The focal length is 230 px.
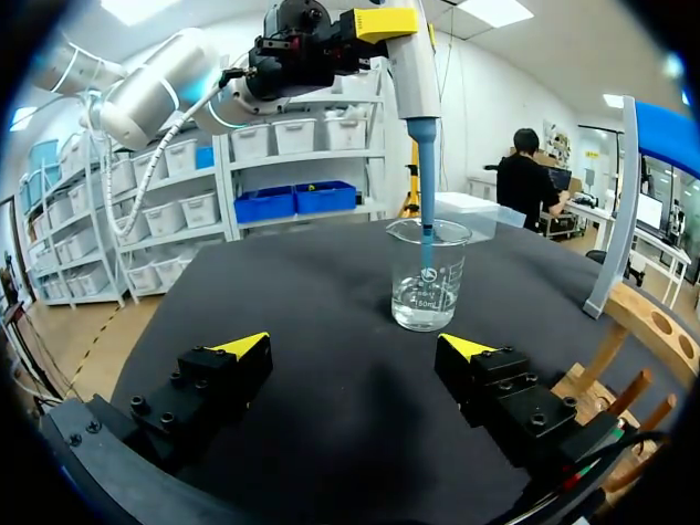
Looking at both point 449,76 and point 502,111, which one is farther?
point 502,111

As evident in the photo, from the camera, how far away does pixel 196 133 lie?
4.795ft

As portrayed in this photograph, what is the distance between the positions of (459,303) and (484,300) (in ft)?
0.103

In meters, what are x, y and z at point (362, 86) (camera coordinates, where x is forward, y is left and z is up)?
(1.318, -0.079, 1.249)

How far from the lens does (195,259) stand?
0.353 metres

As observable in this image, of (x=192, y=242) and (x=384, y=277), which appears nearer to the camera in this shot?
(x=384, y=277)

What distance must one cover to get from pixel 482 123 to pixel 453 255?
302.7 cm

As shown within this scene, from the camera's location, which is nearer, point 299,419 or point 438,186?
point 299,419

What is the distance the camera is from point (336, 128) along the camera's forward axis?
138.5 centimetres

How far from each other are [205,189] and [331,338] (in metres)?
2.089

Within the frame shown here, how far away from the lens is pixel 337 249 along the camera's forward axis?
360mm

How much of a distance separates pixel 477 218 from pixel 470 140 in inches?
101.61

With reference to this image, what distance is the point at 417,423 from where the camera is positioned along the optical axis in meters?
0.109

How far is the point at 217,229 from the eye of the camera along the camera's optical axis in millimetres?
1463

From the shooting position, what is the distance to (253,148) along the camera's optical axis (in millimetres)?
1349

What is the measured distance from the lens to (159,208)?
4.059 feet

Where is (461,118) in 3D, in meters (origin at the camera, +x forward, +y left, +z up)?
(2.058, -1.263, 1.624)

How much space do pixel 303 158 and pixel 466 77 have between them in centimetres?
228.4

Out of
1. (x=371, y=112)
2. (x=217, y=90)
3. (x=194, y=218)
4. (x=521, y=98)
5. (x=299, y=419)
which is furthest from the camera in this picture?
(x=521, y=98)

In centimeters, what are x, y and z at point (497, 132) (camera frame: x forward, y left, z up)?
(222.0, -189.5, 167.2)

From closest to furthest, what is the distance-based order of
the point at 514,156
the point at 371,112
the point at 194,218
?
the point at 514,156, the point at 194,218, the point at 371,112

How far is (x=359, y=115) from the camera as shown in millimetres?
1308

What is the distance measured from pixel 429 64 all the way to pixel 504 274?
0.255 metres
